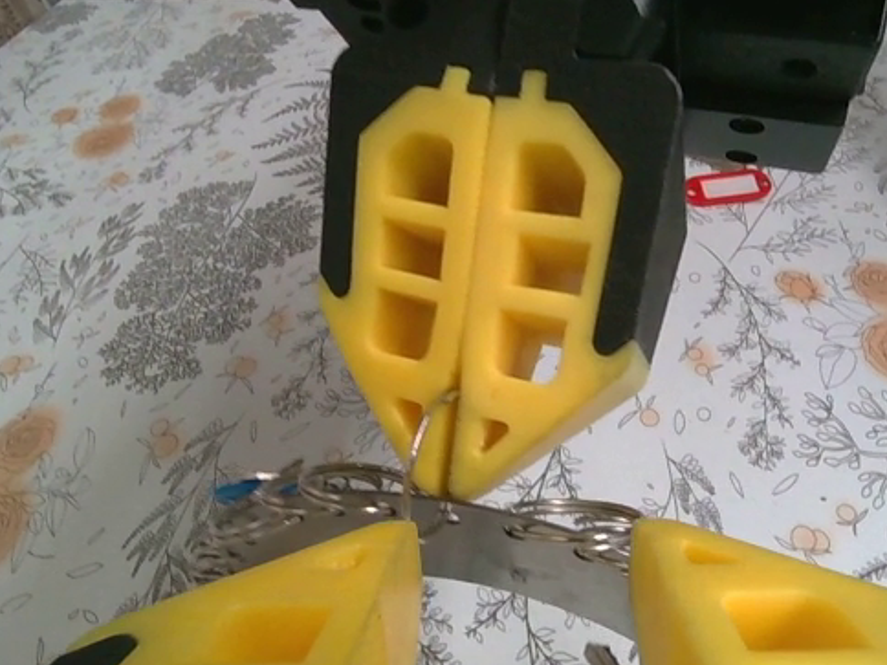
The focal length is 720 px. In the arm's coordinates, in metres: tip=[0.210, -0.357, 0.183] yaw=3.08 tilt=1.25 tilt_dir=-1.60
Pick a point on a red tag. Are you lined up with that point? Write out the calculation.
Red tag: at (739, 187)
Where the gripper would land if it went straight down: below the picture
Error right in the picture ≈ 0.107 m
Error up in the picture ≈ 0.277 m
Picture right, in the arm's axes = (cos(yaw), sin(yaw)) = (cos(3.08), sin(3.08)) = (-0.998, 0.062)
Picture up, in the arm's axes = (-sin(yaw), cos(yaw)) = (-0.062, -0.998)
Move = error right × picture right + error up × picture up = 0.107 × (-0.998, 0.062) + 0.277 × (-0.062, -0.998) = (-0.124, -0.270) m
Target = tip + move = (0.210, -0.357) + (-0.124, -0.270) = (0.086, -0.627) m
Length of the move = √((-0.124)² + (-0.270)²) = 0.297 m
Lined up (within 0.02 m)? 0.297 ≥ 0.02, so no
